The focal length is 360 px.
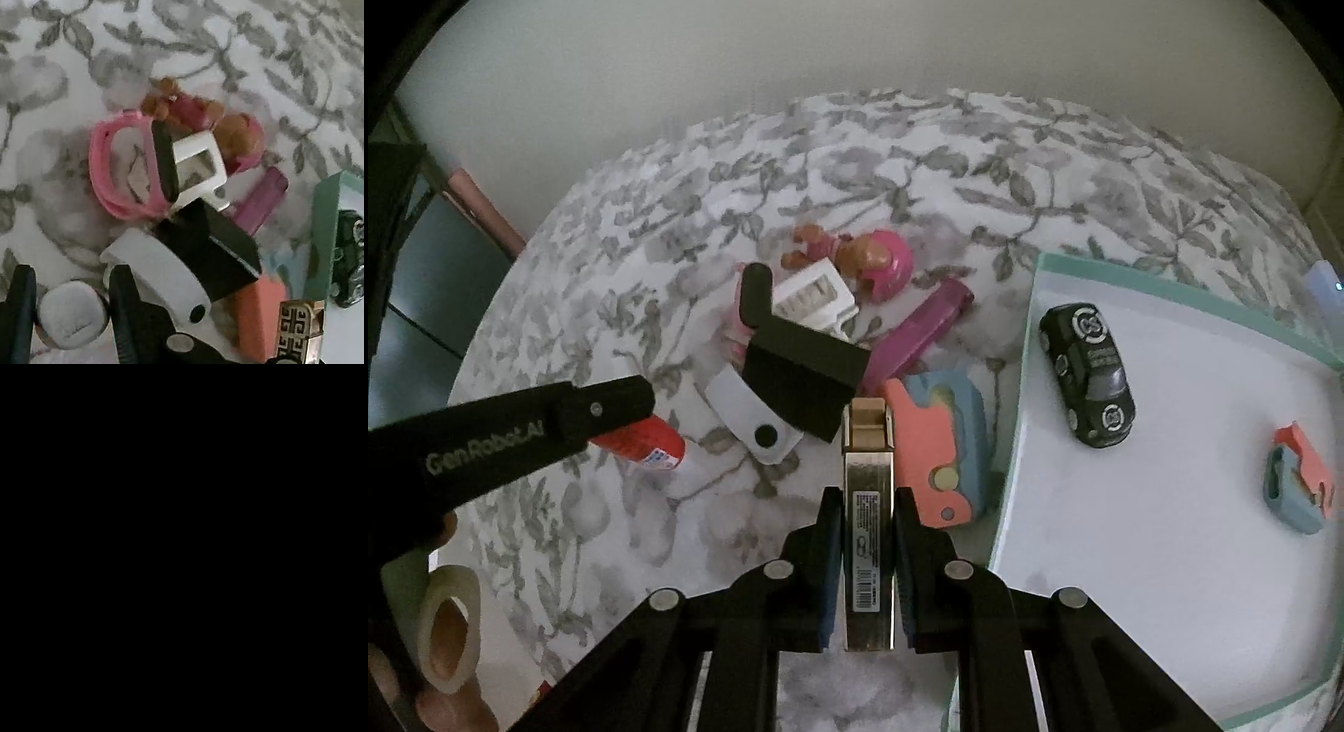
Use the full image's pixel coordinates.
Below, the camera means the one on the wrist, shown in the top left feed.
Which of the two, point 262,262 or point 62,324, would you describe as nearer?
point 62,324

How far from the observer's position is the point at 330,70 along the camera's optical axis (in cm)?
34.5

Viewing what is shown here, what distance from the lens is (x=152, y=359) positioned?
79 millimetres

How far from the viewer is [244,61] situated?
0.947ft

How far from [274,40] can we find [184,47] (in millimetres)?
99

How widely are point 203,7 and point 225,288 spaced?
0.773 feet

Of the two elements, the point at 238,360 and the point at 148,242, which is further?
the point at 238,360

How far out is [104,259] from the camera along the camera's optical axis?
0.179 metres

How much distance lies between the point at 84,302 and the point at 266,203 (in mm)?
165

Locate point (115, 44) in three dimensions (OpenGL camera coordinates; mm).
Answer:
(-43, 99, -244)

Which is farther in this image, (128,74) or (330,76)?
(330,76)

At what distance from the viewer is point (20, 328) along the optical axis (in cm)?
8.0

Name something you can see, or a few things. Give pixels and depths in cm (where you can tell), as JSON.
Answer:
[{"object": "pink band", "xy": [123, 171]}, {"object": "white cap", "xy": [74, 313], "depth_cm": 10.0}]

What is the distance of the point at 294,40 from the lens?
1.101ft

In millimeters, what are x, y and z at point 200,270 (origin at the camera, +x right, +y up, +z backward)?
(10, -42, -171)

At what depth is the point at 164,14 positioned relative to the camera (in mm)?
274

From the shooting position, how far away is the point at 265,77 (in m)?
0.291

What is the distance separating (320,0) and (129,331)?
459mm
